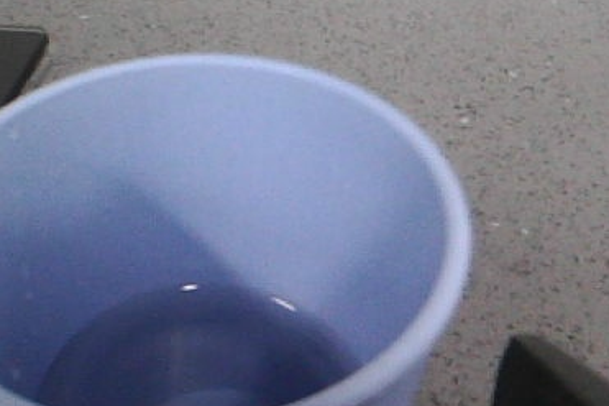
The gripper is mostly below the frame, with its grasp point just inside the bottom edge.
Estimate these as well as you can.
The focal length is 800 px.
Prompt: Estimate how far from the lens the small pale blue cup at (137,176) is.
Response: 156 mm

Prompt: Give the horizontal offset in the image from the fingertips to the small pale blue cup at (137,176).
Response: 18 mm to the left

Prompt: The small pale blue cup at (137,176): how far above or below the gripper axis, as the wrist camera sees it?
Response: 17 mm up

